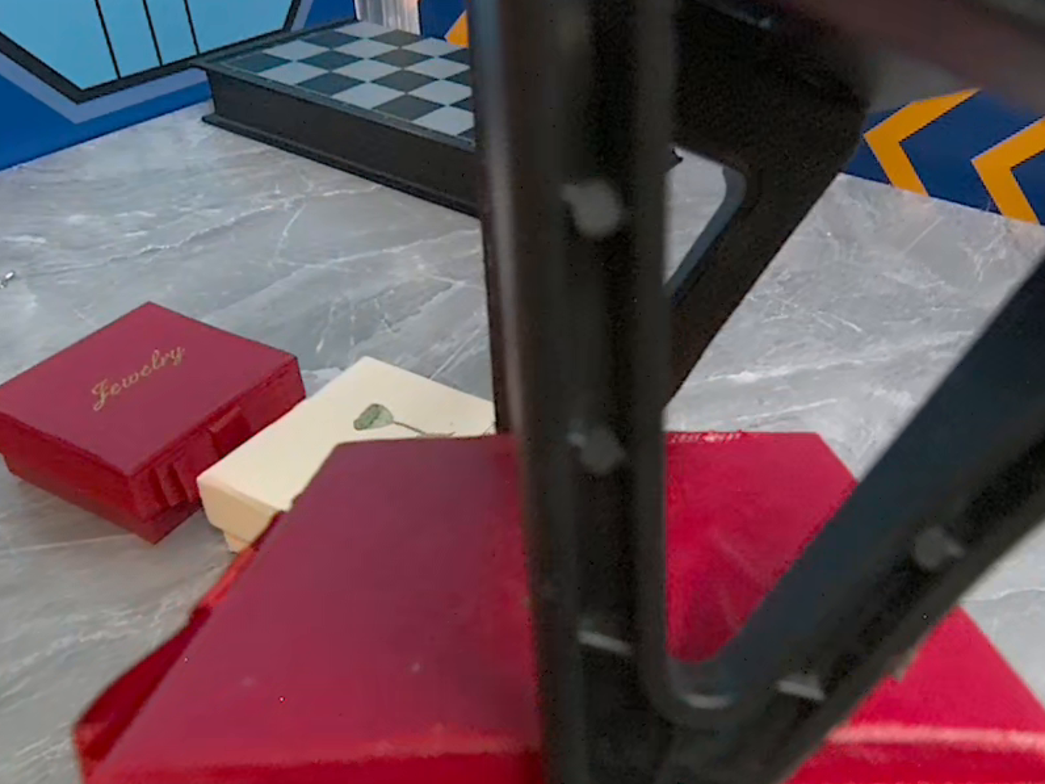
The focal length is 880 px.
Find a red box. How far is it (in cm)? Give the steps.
Position in the image: (162, 389)
Opposite edges: (52, 490), (208, 326)
Size in pixels = √((208 − 52)² + (490 − 326)²) = 226 px
Physical size ≈ 8.5 cm
Depth = focal length × physical size / size in pixels = 880 × 8.5 / 226 = 33.1 cm
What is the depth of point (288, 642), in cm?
8.9
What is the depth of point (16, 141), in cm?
61.6
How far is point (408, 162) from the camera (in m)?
0.559
